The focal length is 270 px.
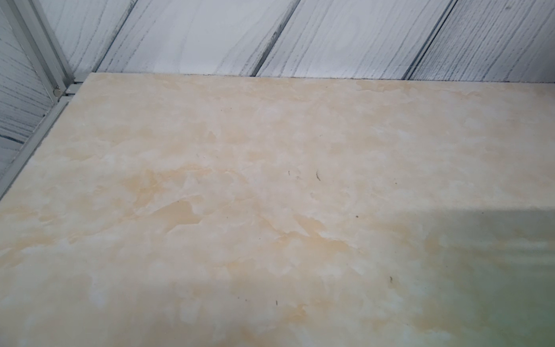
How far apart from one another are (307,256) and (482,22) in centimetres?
39.4

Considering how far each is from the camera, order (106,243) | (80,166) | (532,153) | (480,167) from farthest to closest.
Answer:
(532,153) > (480,167) > (80,166) > (106,243)

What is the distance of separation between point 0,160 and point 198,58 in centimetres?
25.9

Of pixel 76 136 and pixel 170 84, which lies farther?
pixel 170 84

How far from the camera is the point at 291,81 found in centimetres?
37.3

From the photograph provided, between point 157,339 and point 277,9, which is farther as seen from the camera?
point 277,9

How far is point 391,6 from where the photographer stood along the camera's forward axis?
37.4cm

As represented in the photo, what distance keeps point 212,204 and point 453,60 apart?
406 mm

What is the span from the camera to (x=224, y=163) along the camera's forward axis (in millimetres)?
253

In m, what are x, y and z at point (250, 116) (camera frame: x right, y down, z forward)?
(-0.033, -0.058, 0.310)

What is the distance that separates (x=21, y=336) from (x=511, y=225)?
370mm

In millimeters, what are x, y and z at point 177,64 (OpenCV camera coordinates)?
(-142, -140, 376)

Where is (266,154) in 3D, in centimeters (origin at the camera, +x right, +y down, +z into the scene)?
(-1.2, -1.6, 27.0)

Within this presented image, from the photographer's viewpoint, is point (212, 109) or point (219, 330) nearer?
point (219, 330)

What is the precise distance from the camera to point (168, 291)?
164 millimetres

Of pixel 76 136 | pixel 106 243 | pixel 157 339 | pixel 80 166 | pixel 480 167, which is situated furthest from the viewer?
pixel 480 167

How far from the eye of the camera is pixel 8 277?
0.153 metres

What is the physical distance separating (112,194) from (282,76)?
0.284m

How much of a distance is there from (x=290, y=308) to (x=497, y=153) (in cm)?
28.4

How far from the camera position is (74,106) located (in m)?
0.289

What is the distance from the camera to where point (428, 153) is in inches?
11.91

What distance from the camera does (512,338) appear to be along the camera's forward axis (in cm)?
17.8

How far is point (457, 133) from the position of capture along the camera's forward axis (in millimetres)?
334
